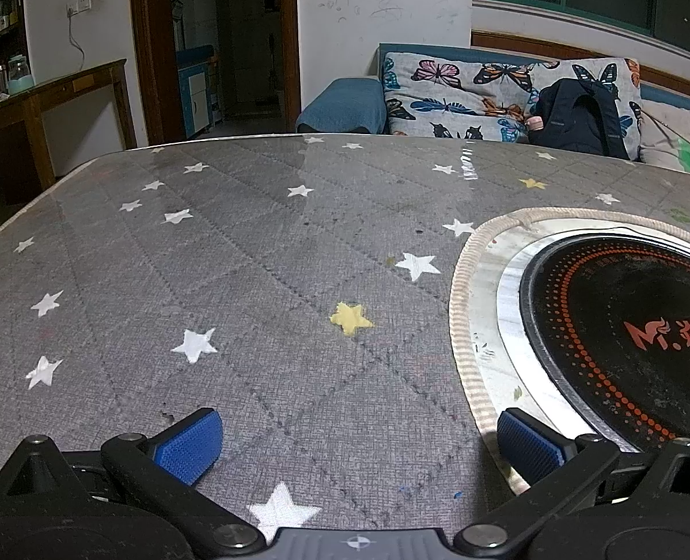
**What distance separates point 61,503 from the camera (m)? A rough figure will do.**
I'd estimate 0.06m.

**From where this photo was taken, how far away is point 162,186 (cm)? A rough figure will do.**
Point 162,186 sits about 37cm away.

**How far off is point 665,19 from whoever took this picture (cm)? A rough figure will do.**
Its depth is about 186cm.

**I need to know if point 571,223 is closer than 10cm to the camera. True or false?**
false

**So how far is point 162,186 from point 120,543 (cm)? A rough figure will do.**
Around 37cm.

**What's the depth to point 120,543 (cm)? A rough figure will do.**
It's 5cm away.

